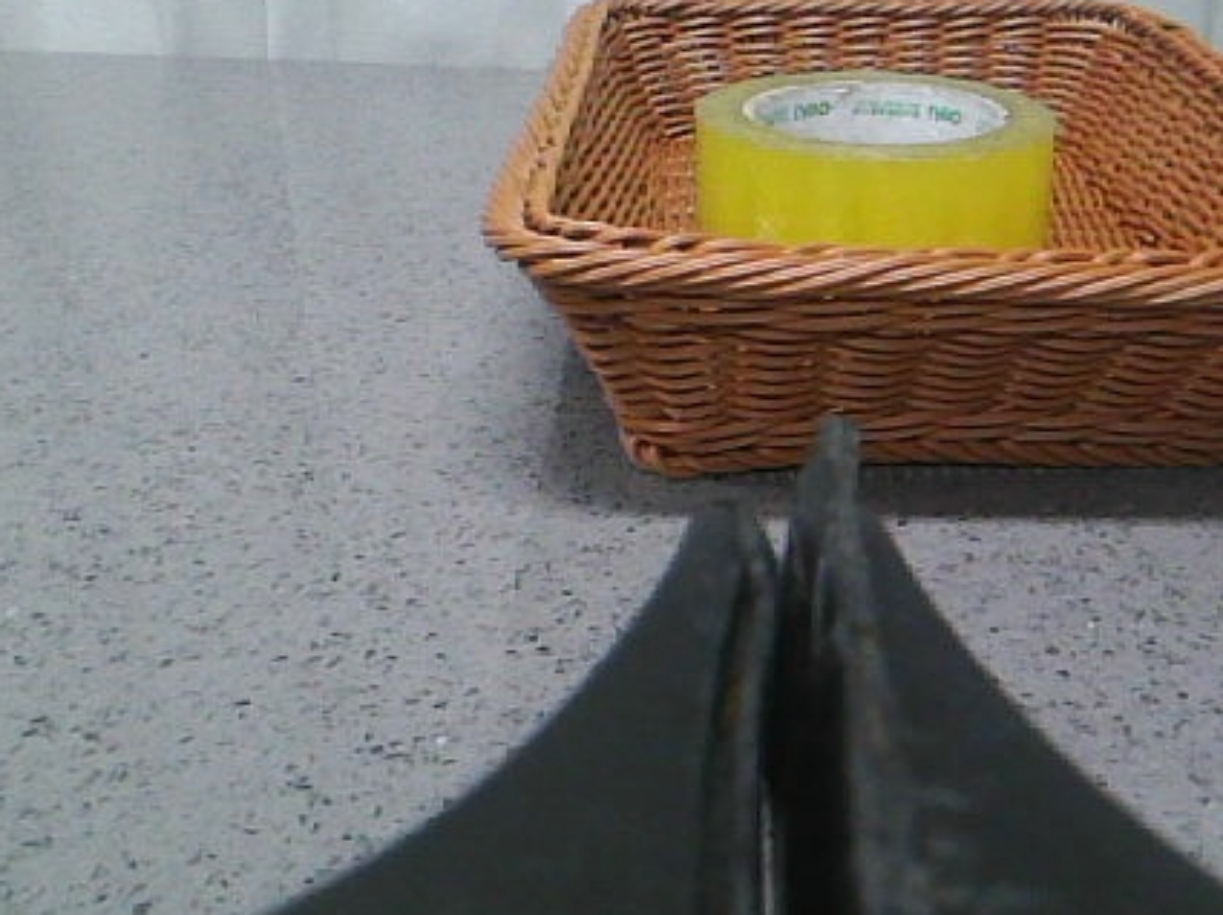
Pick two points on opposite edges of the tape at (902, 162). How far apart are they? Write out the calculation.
Real size ≈ 10.4 cm
Opposite edges: (697, 159), (1051, 159)
Size in pixels = 1051 − 697 = 354 px
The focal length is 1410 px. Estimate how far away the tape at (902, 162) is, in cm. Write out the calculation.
Depth = focal length × real size / size in pixels = 1410 × 10.4 / 354 = 41.4 cm
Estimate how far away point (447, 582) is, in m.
0.298
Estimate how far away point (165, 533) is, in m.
0.312
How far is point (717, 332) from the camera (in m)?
0.306
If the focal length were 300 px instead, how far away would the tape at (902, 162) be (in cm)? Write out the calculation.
Depth = focal length × real size / size in pixels = 300 × 10.4 / 354 = 8.8 cm
